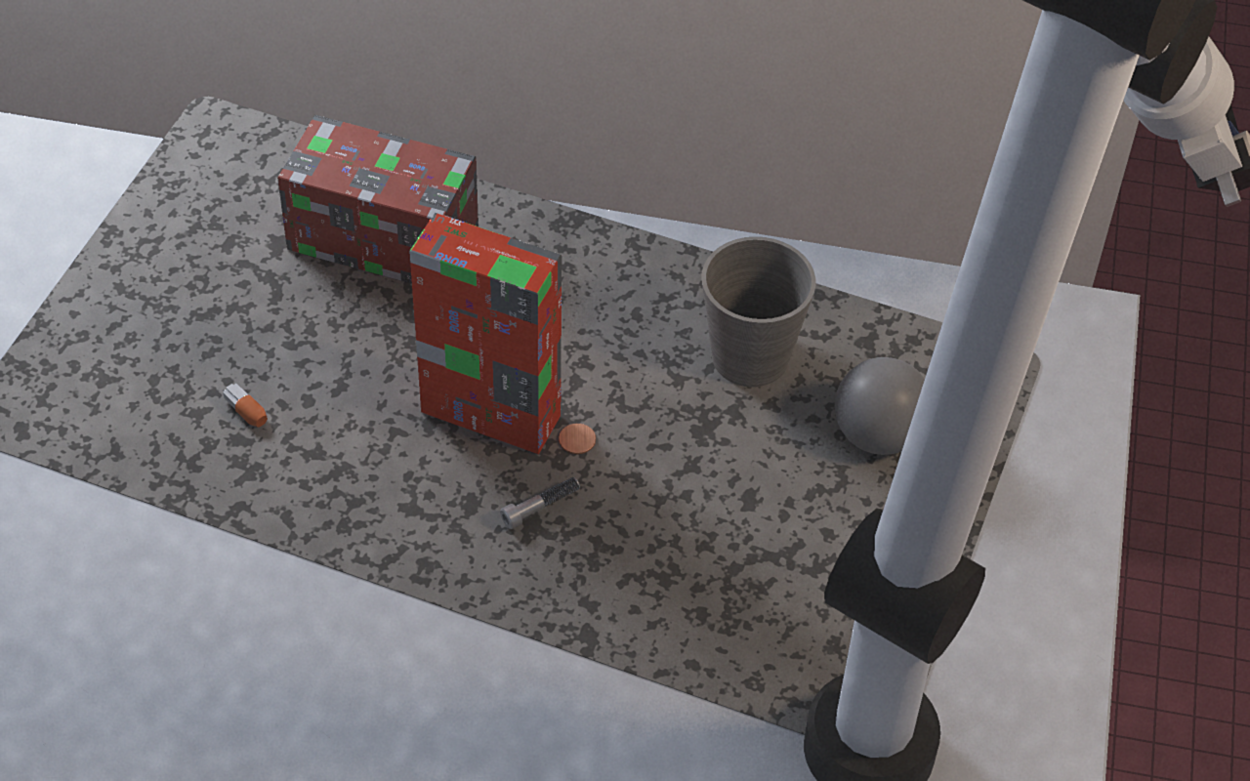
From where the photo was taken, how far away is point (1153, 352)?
2.722 m

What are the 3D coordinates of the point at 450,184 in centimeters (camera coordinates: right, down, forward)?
(-12.3, -14.6, 163.4)

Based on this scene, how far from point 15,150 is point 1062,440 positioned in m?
0.811

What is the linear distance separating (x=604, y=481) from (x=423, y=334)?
0.161 meters

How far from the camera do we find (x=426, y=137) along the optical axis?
220.0 centimetres

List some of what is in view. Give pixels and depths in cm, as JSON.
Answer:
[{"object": "box", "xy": [487, 331], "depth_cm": 150.2}, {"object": "ball", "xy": [878, 404], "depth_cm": 154.3}]

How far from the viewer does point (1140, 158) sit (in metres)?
2.922

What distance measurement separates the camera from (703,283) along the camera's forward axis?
1573 mm

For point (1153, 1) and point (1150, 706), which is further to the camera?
point (1150, 706)

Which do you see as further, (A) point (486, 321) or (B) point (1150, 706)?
(B) point (1150, 706)

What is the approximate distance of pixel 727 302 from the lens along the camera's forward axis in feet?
5.346

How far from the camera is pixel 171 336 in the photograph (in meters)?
1.640

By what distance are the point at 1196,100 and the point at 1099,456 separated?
331 millimetres

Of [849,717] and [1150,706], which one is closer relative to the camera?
[849,717]

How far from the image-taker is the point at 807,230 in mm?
2199

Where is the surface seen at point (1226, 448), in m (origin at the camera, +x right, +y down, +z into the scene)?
(0.687, 0.066, 2.636)

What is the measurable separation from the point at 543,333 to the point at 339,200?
0.740 feet

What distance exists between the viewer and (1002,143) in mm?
1102
